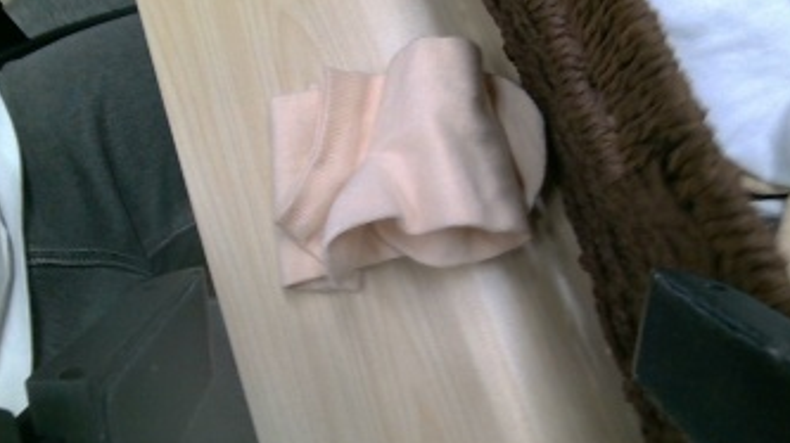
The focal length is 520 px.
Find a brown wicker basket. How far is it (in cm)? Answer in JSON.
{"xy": [660, 214], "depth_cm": 12.7}
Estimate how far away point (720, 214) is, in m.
0.10
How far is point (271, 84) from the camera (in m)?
0.25
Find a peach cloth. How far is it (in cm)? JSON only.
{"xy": [409, 145], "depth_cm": 19.2}
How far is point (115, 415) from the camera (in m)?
0.06
